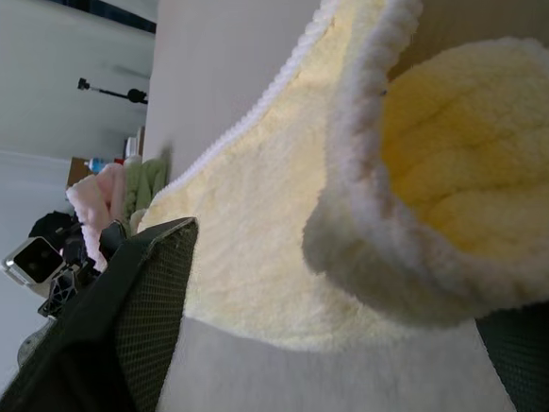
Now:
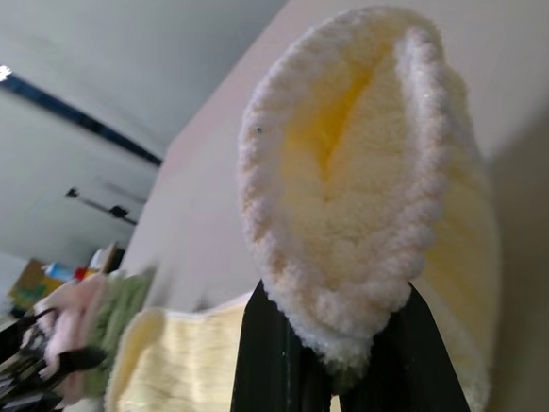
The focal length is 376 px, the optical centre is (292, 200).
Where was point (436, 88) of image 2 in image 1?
moved
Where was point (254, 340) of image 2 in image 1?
on the gripper
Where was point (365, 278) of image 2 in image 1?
moved
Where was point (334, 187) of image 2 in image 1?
moved
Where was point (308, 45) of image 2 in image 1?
moved
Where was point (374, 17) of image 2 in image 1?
moved
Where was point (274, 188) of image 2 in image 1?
moved
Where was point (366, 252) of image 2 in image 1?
moved
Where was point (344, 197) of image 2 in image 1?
moved
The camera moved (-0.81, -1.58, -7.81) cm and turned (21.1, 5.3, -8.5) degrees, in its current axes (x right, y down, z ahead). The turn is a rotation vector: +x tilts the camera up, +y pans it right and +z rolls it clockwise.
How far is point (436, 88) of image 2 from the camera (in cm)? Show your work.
Same point in image 1: it moved, so can't triangulate
Depth by eye ≈ 8.9 cm
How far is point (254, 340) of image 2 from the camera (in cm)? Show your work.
Same point in image 1: it moves with the camera, so can't triangulate
Depth by eye ≈ 6.0 cm
